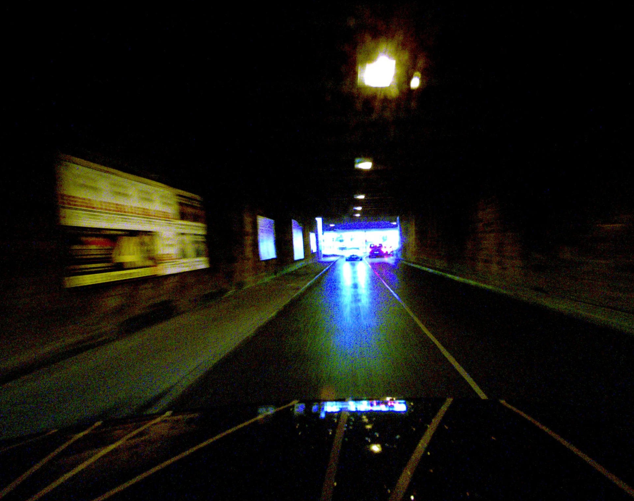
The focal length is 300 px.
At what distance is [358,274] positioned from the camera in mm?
16696

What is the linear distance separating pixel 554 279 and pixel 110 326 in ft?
29.7

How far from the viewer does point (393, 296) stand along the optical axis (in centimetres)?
936

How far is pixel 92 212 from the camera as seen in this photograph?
4737 millimetres

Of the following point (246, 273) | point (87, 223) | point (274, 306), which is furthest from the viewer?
point (246, 273)

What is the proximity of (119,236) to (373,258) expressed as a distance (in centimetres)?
2960

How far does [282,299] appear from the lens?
8926mm

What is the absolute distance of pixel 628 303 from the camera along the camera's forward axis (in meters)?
4.74

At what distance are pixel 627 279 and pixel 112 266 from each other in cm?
864

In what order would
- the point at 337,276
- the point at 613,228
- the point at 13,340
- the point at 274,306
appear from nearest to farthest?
1. the point at 13,340
2. the point at 613,228
3. the point at 274,306
4. the point at 337,276

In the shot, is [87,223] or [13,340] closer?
[13,340]

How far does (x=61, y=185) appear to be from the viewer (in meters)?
4.27

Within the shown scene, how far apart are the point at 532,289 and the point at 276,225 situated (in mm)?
11132

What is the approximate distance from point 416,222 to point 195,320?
19.6 meters

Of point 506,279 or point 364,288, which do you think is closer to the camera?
point 506,279

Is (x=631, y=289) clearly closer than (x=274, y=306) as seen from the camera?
Yes

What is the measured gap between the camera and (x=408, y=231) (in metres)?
26.3

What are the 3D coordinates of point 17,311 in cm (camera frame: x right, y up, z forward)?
(-329, -67, 371)

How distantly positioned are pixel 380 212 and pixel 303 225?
8.64 m

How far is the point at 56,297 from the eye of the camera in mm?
4155

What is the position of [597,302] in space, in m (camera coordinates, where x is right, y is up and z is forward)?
(5.61, -1.04, 5.41)

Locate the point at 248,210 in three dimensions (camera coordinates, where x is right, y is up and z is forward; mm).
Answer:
(-2462, 1473, 11324)

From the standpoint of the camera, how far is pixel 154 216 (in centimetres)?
607
